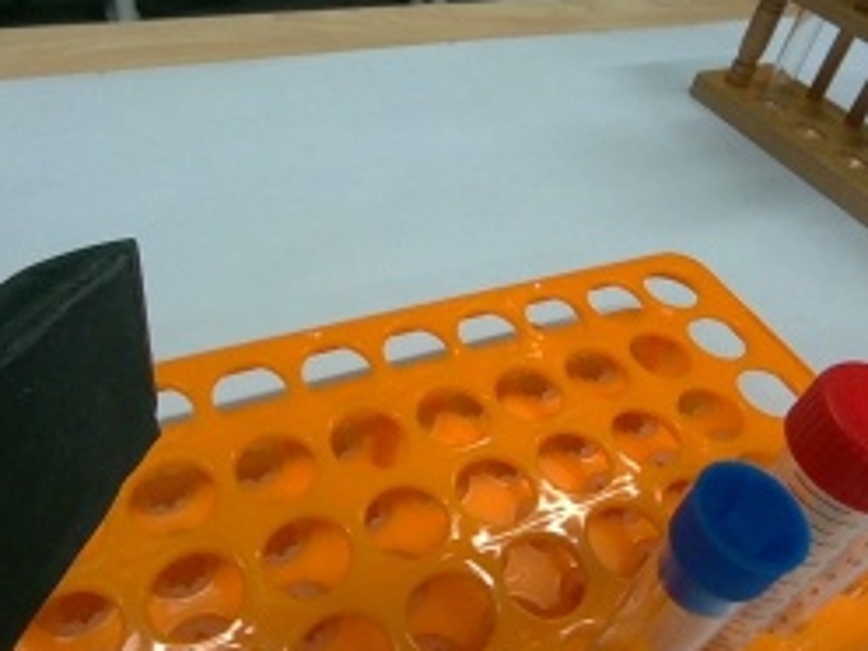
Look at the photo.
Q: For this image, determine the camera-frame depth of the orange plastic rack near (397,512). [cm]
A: 17.3 cm.
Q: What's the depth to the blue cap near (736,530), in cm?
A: 10.0 cm.
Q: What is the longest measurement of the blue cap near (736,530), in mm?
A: 22 mm.
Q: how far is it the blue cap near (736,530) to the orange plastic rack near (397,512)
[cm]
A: 9.1 cm.
